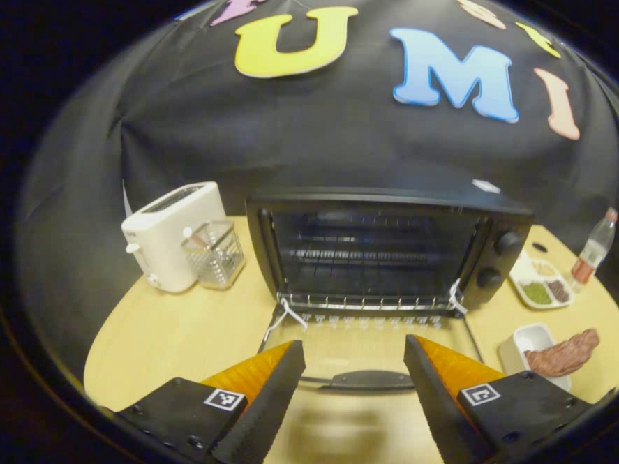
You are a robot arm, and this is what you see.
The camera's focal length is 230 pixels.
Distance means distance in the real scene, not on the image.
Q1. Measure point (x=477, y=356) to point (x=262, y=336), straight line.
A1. 12.0 inches

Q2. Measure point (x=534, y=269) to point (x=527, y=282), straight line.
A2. 2.4 inches

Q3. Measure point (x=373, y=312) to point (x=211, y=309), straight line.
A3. 10.6 inches

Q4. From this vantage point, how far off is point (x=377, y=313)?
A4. 11.6 inches

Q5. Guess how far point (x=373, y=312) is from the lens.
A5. 11.7 inches

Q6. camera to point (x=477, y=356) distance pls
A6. 7.4 inches

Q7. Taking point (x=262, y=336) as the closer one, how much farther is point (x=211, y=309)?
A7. 2.2 inches

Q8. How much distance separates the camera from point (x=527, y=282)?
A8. 10.1 inches

